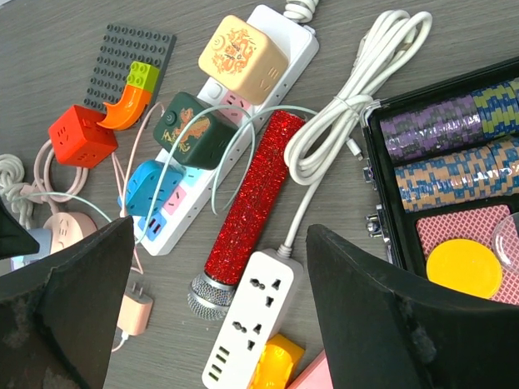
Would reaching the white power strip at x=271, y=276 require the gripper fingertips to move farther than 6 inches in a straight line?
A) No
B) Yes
B)
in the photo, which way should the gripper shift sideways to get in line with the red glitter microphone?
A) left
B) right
A)
